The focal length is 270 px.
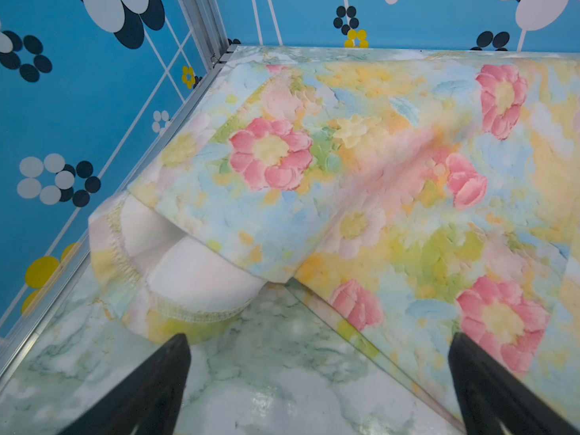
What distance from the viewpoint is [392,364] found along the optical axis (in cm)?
17.0

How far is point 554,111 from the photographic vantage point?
0.571 ft

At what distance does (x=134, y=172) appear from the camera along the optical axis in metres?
0.346

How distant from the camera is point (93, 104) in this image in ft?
0.960

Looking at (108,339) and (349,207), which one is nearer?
(349,207)

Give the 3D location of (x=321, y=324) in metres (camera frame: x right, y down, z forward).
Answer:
(0.023, 0.069, 0.191)

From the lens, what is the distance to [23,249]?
0.262 m

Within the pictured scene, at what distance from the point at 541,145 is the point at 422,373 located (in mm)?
177

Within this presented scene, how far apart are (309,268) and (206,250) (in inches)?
3.21

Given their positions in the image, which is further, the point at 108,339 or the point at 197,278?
the point at 108,339

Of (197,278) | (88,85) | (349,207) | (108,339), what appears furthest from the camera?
(88,85)

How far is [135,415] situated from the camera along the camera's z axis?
0.080 meters

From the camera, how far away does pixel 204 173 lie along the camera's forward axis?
0.530 feet

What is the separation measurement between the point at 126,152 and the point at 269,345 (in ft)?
0.929

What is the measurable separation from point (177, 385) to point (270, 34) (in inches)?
18.29

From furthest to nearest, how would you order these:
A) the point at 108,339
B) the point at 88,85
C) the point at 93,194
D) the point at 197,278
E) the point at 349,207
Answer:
1. the point at 93,194
2. the point at 88,85
3. the point at 108,339
4. the point at 349,207
5. the point at 197,278

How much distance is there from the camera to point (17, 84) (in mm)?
234

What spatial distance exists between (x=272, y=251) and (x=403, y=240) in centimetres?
10.9

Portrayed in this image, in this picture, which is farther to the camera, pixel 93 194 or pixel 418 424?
pixel 93 194

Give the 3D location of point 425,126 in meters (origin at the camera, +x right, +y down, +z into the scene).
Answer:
(0.089, -0.056, 0.161)

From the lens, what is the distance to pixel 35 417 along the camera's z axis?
7.68 inches

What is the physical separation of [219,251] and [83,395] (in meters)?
0.138

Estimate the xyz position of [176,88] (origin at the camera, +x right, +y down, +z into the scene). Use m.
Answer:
(-0.165, -0.181, 0.397)
